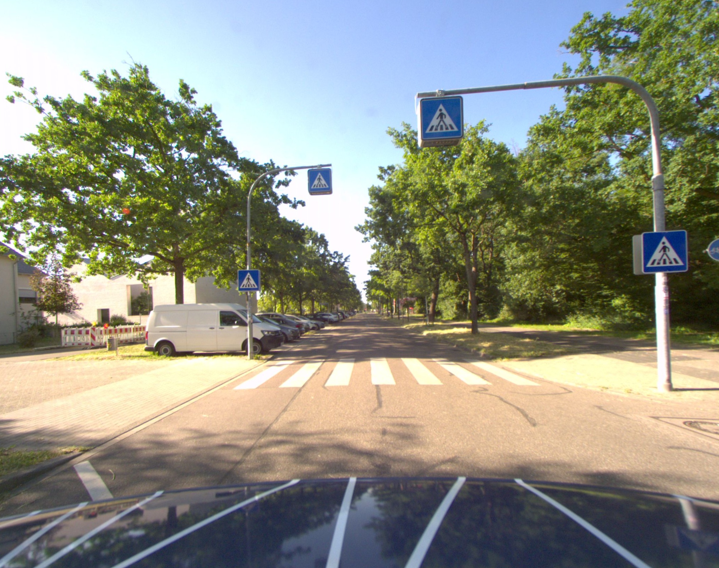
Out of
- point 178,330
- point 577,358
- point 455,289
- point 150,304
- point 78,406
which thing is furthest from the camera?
point 150,304

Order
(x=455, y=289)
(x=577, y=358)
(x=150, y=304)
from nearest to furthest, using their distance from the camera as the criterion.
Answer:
1. (x=577, y=358)
2. (x=455, y=289)
3. (x=150, y=304)

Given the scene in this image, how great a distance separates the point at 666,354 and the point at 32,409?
1625 cm

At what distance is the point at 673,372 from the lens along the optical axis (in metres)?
7.70

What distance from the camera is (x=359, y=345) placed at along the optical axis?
15.6 m

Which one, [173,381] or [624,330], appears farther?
[624,330]

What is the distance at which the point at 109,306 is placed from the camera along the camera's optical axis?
4453 cm

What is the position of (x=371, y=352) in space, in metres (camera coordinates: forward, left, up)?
(12.79, -0.47, -2.77)

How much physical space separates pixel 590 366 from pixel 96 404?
39.4ft

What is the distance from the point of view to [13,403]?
6461 mm

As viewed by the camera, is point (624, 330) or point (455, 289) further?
point (455, 289)

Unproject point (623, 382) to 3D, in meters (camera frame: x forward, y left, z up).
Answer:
(7.17, -5.93, -2.22)

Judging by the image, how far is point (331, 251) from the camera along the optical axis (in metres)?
64.3

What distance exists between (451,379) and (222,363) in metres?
7.72

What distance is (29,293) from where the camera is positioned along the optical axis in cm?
3388

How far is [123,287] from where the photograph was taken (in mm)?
44188

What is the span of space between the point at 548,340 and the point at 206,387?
1464cm

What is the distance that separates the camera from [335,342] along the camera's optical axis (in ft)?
56.8

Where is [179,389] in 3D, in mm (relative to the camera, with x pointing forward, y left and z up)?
(7385, 4303, -2508)

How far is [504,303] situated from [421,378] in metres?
24.7

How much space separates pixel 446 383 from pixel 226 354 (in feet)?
28.0

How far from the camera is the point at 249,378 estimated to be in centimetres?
856

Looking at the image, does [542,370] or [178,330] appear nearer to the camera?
[542,370]
